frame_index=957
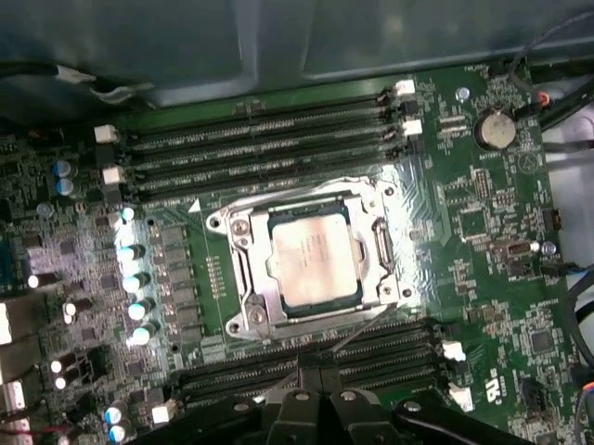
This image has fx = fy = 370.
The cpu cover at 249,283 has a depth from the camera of 188 mm.
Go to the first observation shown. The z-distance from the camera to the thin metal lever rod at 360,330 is 197 mm.
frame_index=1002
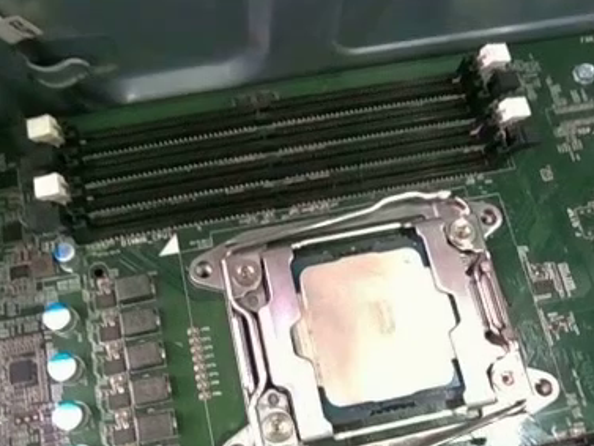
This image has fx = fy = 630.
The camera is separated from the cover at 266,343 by 183 mm.
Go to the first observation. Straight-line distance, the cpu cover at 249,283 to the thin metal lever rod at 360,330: 64 mm.
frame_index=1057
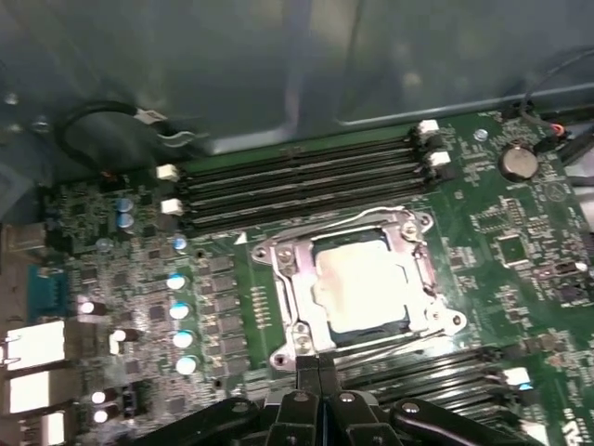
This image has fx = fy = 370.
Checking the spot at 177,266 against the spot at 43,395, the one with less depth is the spot at 43,395.
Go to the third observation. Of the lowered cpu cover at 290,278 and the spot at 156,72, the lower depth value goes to the spot at 156,72.
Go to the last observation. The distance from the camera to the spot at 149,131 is 184 mm.
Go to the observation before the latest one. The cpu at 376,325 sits 185 mm from the camera.
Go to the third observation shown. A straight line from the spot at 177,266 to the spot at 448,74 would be 175 mm long.
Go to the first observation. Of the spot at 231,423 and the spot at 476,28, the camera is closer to the spot at 231,423.
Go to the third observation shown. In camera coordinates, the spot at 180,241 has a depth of 192 mm.
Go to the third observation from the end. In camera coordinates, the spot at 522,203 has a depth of 208 mm.
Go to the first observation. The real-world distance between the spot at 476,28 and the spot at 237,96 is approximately 120 mm.
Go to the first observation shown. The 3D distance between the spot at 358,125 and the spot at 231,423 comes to 153 mm.
